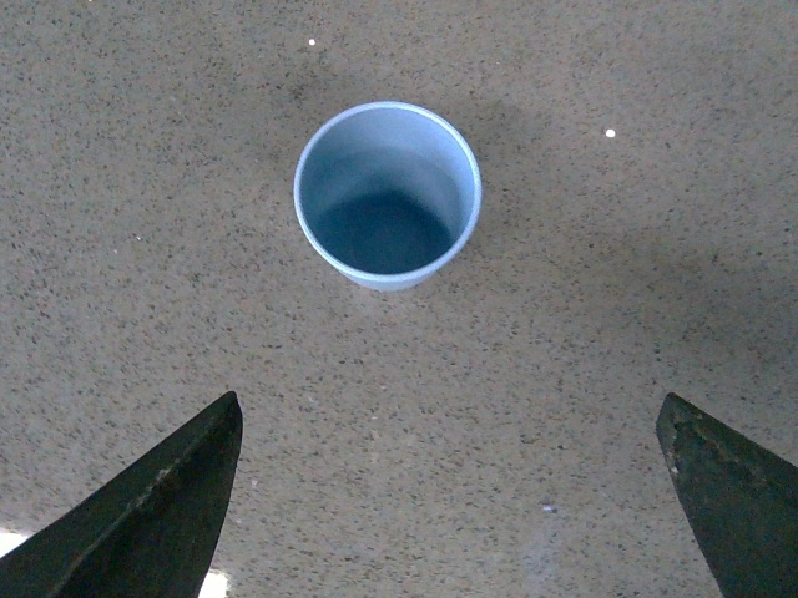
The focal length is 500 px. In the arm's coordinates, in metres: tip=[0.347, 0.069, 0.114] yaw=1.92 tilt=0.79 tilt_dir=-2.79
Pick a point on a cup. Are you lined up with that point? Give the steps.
Cup: at (387, 181)
Spot straight below the gripper: (405, 429)
Gap right in the image ≈ -0.015 m
Gap up in the image ≈ 0.135 m
Image right, in the arm's axes = (cos(yaw), sin(yaw)) = (cos(1.92), sin(1.92)) = (-0.342, 0.940)
Image up, in the arm's axes = (-sin(yaw), cos(yaw)) = (-0.940, -0.342)
Move = gap right · image right + gap up · image up = -0.015 · (-0.342, 0.940) + 0.135 · (-0.940, -0.342) = (-0.122, -0.060) m
Target = tip + move = (0.347, 0.069) + (-0.122, -0.060) = (0.225, 0.009) m
Distance to move = √((-0.122)² + (-0.060)²) = 0.136 m
Lined up (within 0.02 m)? 0.136 ≥ 0.02, so no
